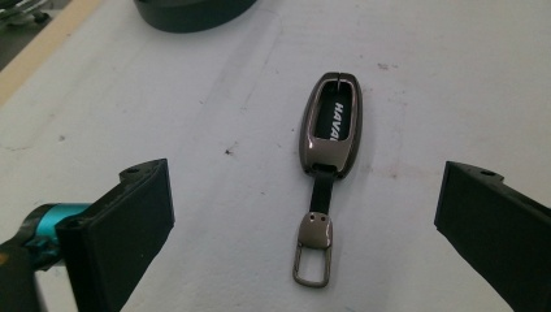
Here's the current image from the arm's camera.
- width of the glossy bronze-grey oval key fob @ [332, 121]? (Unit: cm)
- 3.9 cm
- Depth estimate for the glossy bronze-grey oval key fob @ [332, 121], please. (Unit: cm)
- 19.9 cm
